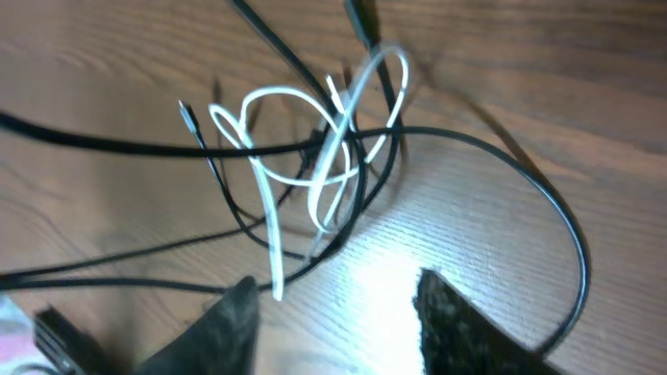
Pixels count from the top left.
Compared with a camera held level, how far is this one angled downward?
About 60°.
